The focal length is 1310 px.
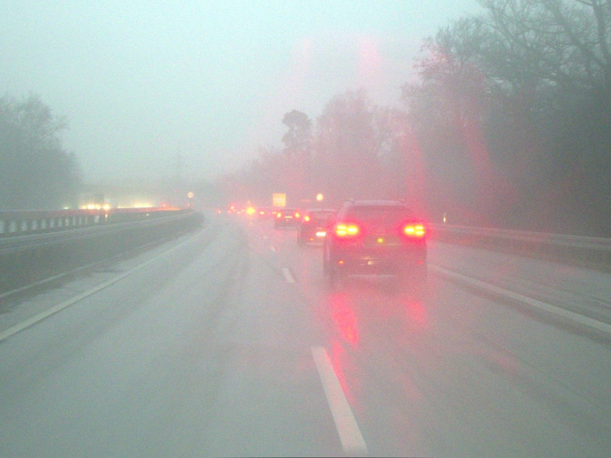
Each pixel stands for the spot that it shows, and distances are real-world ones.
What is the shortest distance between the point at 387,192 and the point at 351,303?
6.82ft

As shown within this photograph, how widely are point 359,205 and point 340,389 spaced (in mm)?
12691

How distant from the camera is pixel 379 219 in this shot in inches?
926

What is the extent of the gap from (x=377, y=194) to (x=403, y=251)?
1131mm

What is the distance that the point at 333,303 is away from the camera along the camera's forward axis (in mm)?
23468

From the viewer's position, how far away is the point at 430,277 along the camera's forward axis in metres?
23.5

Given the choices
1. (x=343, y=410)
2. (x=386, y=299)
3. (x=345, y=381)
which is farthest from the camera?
(x=386, y=299)

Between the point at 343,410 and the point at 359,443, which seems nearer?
the point at 359,443

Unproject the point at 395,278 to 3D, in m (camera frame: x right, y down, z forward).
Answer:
(1.61, 0.88, 23.35)

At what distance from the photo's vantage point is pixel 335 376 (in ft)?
38.5

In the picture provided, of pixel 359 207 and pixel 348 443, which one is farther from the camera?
pixel 359 207

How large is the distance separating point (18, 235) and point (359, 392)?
17.6 m

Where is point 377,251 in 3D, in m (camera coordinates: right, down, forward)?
(1.29, 0.40, 23.44)

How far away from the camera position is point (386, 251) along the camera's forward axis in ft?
76.7

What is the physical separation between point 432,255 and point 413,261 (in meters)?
0.37

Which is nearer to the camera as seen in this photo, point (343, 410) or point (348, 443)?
point (348, 443)

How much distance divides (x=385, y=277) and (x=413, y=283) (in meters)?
0.51

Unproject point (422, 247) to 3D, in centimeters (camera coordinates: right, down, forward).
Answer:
(209, 33, 2341)

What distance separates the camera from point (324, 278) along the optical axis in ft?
77.4

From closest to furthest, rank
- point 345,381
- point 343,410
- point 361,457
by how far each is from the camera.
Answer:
point 361,457
point 343,410
point 345,381

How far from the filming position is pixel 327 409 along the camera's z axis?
9678mm

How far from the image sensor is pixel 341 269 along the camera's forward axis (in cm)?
2357

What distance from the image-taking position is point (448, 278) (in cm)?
2336
